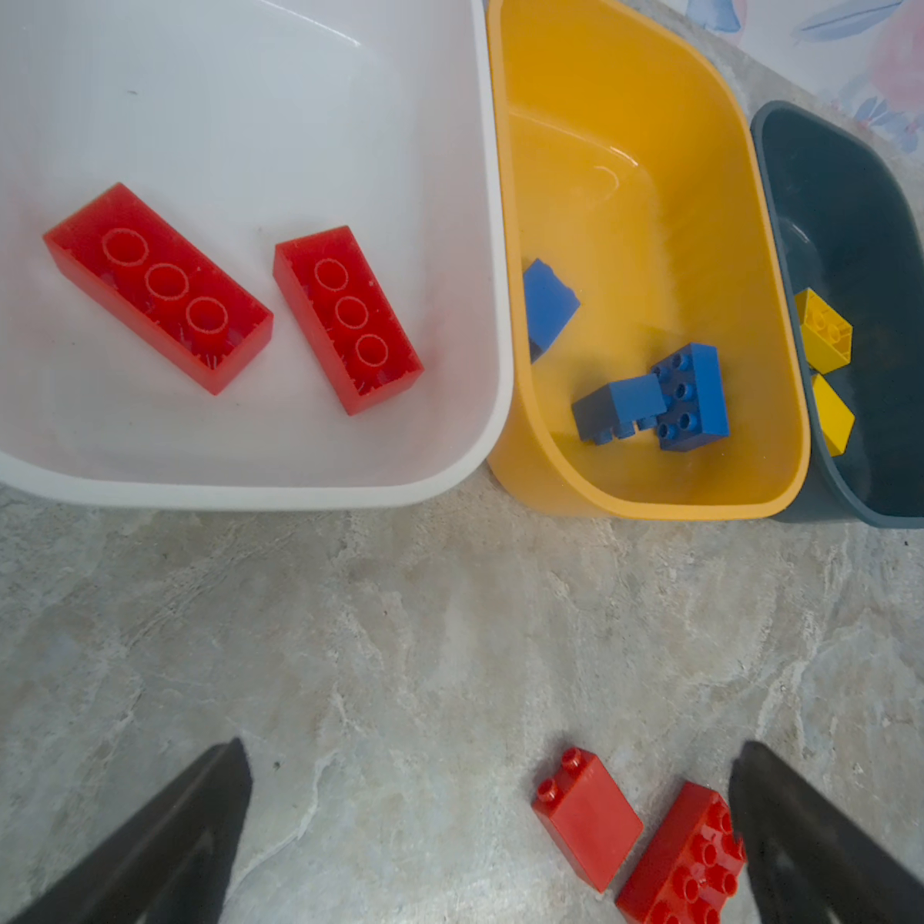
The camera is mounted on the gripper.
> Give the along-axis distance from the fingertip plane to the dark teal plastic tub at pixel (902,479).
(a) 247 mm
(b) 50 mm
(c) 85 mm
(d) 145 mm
a
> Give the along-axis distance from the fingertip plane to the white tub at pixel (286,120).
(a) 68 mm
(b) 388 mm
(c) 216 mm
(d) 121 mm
c
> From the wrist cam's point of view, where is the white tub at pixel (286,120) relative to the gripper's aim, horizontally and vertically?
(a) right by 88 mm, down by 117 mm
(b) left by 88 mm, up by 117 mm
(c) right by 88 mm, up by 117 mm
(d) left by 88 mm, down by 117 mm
b
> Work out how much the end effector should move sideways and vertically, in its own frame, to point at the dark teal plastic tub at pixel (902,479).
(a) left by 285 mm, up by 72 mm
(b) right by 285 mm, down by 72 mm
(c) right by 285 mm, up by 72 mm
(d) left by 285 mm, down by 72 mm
b
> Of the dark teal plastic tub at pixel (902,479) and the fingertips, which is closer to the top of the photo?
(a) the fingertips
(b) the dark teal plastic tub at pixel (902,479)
b
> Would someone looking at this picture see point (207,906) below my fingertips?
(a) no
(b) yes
b
